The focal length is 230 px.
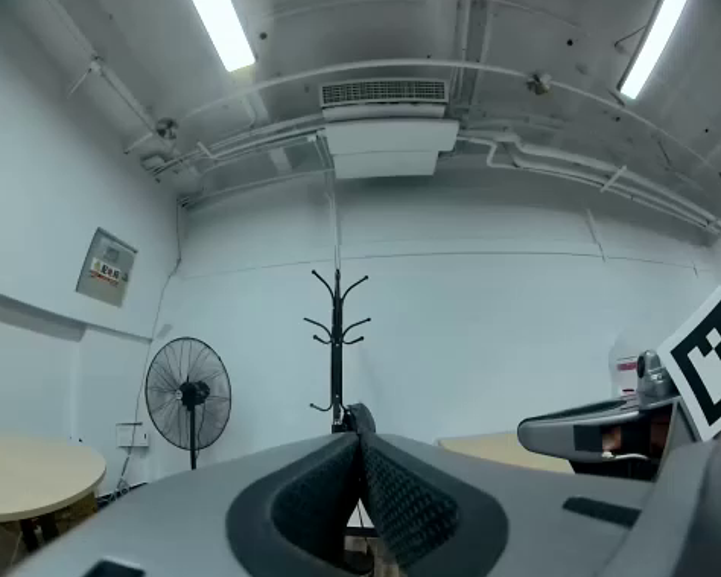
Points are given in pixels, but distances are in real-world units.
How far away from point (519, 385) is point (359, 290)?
58.52 inches

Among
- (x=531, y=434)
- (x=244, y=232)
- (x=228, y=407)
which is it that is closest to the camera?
(x=531, y=434)

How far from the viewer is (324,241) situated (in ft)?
6.905

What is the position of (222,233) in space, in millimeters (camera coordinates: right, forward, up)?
(-1485, 2291, 625)

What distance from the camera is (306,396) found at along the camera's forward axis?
159.2cm

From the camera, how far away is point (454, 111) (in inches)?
67.60

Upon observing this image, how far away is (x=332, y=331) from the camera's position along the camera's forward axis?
3.810 ft

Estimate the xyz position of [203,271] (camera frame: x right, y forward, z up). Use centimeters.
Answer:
(-162.5, 213.2, 20.8)

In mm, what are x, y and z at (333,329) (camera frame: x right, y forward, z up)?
(-137, 1163, -210)

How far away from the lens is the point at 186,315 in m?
1.958

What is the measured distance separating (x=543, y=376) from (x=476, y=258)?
1.138 m

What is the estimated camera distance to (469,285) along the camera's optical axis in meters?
1.821

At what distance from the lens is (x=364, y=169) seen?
6.718ft

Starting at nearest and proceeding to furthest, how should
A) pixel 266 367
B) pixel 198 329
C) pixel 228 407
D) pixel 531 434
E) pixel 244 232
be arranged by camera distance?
pixel 531 434
pixel 228 407
pixel 266 367
pixel 198 329
pixel 244 232

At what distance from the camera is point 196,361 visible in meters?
1.414

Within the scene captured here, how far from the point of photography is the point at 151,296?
1846mm

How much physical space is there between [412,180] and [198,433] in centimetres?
295.4

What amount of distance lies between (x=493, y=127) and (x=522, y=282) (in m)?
1.436

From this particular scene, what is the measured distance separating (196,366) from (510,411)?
2.363 m

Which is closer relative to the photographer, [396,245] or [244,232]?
[396,245]

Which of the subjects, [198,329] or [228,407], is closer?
[228,407]

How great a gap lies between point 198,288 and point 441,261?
234.3cm

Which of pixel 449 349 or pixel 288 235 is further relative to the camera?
pixel 288 235
